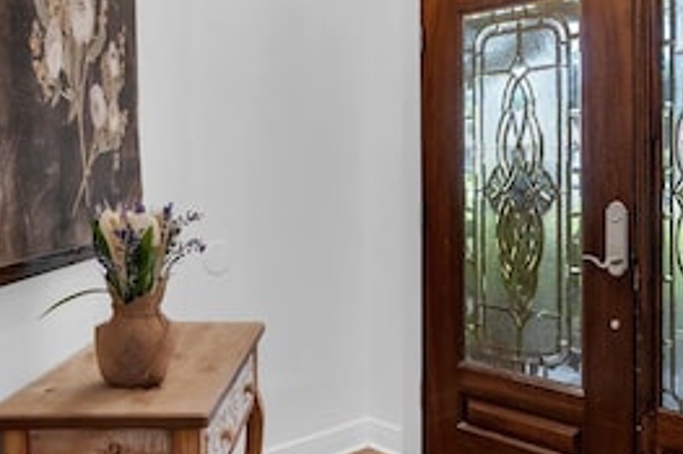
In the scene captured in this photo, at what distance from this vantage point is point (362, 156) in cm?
315

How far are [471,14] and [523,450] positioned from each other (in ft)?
5.33

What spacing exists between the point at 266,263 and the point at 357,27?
1069mm

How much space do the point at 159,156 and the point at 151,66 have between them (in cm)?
28

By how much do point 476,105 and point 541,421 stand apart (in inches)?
46.3

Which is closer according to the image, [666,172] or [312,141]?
[666,172]

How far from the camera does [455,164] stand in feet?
9.51

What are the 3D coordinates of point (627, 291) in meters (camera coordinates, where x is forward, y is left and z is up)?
(2.43, -0.92, -0.20)

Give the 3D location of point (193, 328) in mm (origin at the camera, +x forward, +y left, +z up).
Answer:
(1873, 370, -246)

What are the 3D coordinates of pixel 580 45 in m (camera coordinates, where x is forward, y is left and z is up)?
(2.49, -0.81, 0.62)

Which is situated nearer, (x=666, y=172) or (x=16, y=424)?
(x=16, y=424)

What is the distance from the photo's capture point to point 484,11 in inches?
109

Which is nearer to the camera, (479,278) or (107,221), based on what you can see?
(107,221)

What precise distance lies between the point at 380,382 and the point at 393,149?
3.22ft

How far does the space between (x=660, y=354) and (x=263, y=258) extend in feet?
4.58

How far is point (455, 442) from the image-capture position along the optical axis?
9.71 feet

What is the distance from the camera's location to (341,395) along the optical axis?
123 inches

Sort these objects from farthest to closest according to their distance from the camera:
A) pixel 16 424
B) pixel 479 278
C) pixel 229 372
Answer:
1. pixel 479 278
2. pixel 229 372
3. pixel 16 424

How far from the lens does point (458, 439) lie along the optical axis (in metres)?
2.95

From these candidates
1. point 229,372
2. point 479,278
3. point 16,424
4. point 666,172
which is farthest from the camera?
point 479,278

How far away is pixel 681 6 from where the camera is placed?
7.38ft

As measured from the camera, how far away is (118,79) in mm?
1760

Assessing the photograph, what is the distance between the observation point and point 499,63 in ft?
8.99
